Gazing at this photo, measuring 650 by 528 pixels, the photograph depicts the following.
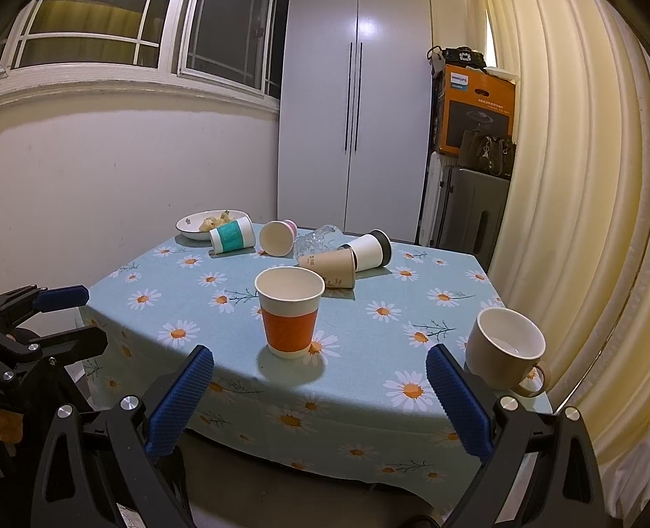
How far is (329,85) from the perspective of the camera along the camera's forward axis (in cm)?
146.2

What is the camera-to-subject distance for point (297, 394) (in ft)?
0.843

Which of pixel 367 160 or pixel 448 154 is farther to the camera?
pixel 367 160

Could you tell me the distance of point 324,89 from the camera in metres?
1.482

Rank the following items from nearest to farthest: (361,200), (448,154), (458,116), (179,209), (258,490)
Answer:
(258,490)
(179,209)
(458,116)
(448,154)
(361,200)

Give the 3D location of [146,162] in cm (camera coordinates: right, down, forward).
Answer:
(-62.5, -36.7, 73.2)

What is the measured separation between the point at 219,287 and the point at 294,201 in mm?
1498

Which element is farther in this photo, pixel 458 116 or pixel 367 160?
pixel 367 160

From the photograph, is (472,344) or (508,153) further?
(508,153)

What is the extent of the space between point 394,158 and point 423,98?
46.6cm

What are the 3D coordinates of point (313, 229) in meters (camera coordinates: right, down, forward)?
(-0.085, -0.248, 1.910)

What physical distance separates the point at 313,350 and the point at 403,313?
0.162 m

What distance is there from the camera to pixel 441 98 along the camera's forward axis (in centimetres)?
121.0

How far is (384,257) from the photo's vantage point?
1.663 ft

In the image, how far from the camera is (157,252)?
0.547 m

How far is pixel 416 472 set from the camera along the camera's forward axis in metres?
0.277

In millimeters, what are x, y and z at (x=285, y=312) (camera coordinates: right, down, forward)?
(-39, 48, 261)

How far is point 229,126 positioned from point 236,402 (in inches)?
51.23

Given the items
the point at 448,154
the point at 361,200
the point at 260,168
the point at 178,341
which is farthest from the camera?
the point at 361,200

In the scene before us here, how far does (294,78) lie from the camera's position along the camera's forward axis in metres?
1.484

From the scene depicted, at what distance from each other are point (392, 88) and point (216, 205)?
1287mm

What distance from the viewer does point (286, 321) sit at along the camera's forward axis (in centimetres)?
26.9

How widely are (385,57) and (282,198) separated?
1243 mm
